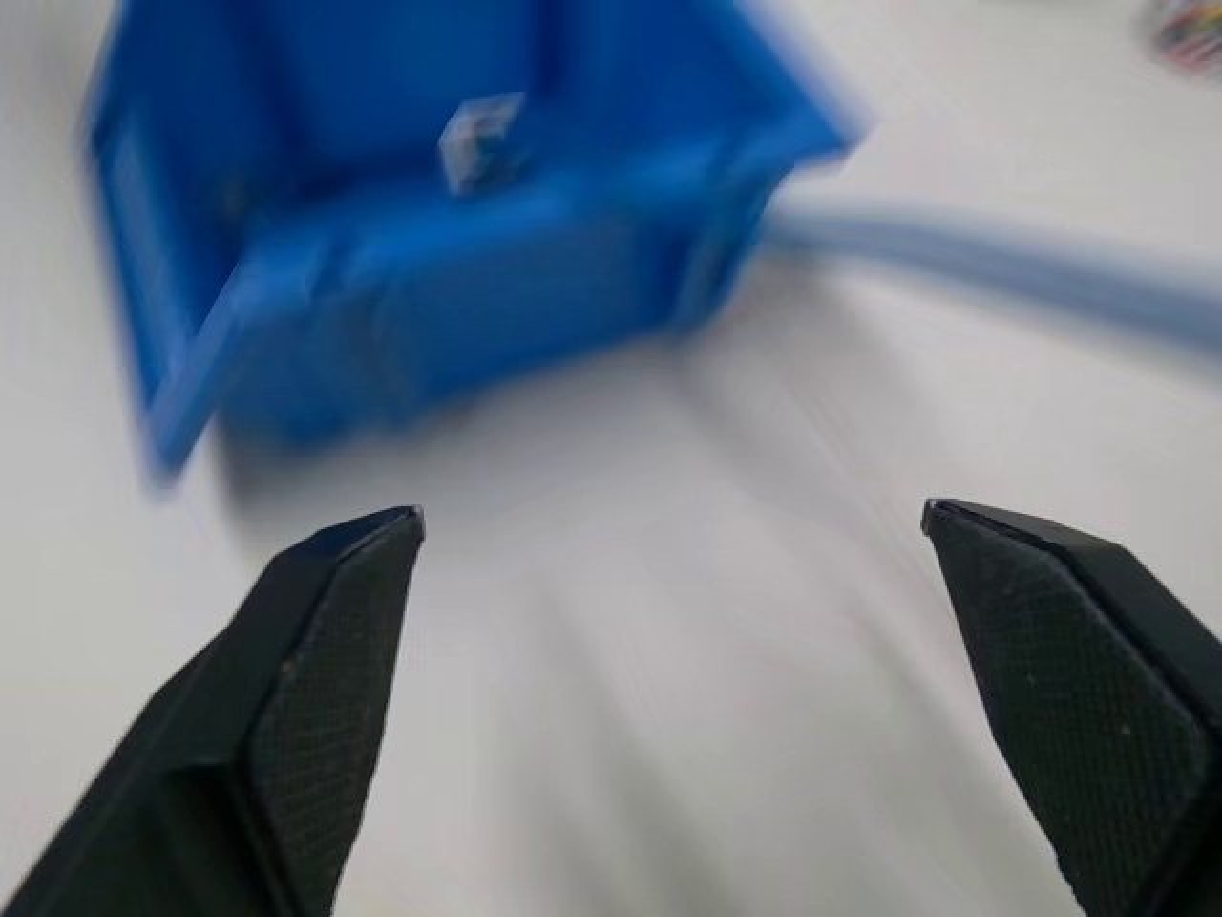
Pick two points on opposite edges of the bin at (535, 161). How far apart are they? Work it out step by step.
True size ≈ 19.1 cm
Edge pixels: (112, 244), (828, 105)
Size in the image = √((828 − 112)² + (244 − 105)²) = 729 px
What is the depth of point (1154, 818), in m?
0.060
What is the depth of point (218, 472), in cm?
21.2
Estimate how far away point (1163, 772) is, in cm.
5.9
